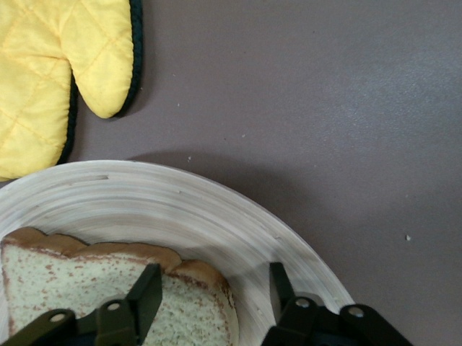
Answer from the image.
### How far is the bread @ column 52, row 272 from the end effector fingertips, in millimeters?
95 millimeters.

